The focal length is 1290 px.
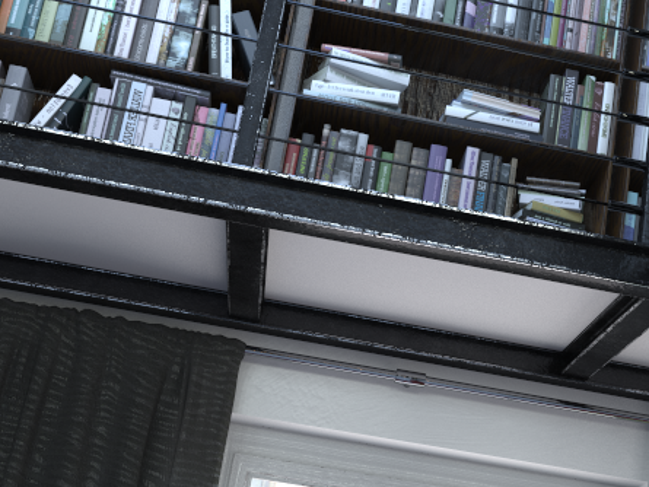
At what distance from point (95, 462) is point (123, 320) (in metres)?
0.37

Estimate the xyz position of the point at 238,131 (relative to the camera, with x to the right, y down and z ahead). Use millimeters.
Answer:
(-169, -223, 2647)

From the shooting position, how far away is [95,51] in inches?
134

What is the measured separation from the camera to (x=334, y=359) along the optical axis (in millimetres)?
3470

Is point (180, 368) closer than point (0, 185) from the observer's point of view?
No

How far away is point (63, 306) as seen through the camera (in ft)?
11.4

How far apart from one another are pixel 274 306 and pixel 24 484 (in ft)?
2.49

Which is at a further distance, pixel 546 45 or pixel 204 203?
pixel 546 45

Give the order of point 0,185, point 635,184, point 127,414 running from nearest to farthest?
point 0,185 → point 127,414 → point 635,184

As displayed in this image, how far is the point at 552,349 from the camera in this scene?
343cm

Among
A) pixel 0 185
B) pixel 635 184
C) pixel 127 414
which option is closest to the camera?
pixel 0 185

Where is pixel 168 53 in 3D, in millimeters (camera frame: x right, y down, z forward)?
(-395, -487, 3422)

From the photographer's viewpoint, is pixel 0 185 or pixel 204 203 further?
pixel 0 185

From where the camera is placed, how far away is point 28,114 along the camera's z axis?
11.4 ft

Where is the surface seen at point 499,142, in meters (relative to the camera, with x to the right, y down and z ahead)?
(0.46, -0.27, 3.42)

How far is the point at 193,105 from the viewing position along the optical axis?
11.1 feet

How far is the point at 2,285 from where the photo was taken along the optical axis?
3438 millimetres

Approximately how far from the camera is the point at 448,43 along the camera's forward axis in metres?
3.56

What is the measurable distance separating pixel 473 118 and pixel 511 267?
0.90m

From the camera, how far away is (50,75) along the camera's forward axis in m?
3.55

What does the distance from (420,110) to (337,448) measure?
0.99 metres

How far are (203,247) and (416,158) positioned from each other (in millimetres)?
636

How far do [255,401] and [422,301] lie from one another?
21.4 inches
